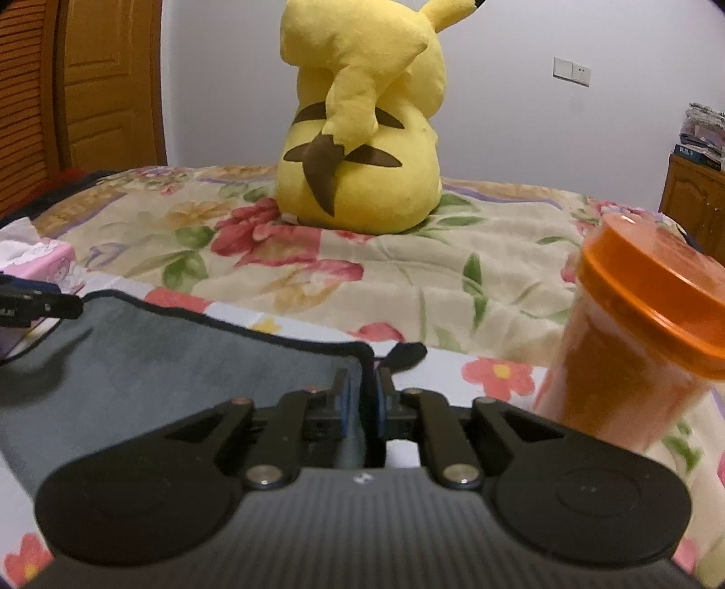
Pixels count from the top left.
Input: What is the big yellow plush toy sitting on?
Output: A flowered bed cover
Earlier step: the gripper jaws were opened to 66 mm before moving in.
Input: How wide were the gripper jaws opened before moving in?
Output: The jaws were opened to 66 mm.
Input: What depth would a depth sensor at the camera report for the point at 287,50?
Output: 346 millimeters.
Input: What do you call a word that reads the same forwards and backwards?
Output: A palindrome
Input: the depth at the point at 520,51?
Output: 984 millimeters.
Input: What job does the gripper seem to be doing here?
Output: Handling or folding a grey cloth
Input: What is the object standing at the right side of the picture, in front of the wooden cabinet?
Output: A clear jar with an orange lid
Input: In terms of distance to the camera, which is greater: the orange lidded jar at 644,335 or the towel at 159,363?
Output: The towel.
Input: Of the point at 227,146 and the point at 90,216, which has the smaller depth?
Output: The point at 90,216.
